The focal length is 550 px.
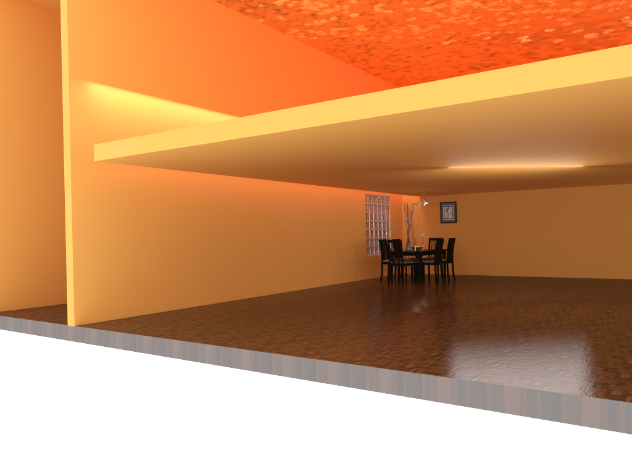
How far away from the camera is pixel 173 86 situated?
698 cm

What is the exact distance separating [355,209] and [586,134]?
626 cm

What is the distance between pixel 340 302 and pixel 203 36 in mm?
4060

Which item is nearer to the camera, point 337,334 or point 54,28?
point 337,334

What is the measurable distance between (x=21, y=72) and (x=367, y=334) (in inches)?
234

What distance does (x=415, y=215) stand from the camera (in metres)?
12.2

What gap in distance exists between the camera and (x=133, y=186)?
21.2 ft

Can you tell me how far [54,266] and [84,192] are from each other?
234cm

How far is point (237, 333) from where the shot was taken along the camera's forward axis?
5173 millimetres

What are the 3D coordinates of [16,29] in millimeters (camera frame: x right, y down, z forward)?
(-4023, -2794, 7364)

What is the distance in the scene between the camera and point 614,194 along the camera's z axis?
996 cm

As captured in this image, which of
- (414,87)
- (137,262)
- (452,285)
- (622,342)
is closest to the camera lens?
(414,87)

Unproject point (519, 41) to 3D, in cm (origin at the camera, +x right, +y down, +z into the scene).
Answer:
(352, -339, 946)

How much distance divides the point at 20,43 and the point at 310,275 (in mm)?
5483

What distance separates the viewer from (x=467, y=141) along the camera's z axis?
190 inches

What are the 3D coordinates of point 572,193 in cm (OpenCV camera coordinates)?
(486, -82, 1037)

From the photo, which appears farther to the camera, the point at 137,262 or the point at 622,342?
the point at 137,262

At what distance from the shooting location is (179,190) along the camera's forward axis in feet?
23.1

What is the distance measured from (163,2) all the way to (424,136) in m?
4.23

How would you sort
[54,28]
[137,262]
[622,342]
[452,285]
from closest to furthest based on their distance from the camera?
[622,342], [137,262], [54,28], [452,285]

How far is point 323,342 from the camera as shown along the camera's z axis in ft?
15.3

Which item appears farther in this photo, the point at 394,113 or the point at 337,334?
the point at 337,334

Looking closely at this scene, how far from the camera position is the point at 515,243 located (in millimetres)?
10984
